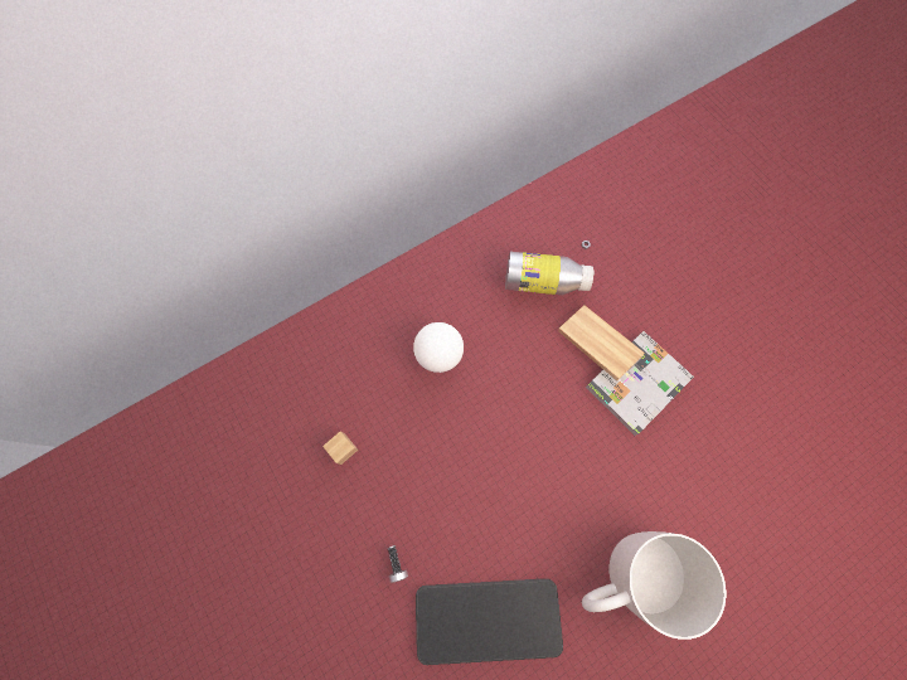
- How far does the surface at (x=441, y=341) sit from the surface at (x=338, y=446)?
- 0.16 meters
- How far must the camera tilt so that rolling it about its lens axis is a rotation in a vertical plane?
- 72 degrees
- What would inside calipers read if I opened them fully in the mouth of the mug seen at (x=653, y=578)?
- 0.08 meters
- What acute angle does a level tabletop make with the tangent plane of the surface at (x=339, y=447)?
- 1 degree
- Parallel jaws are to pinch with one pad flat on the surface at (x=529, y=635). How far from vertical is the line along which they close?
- 0 degrees
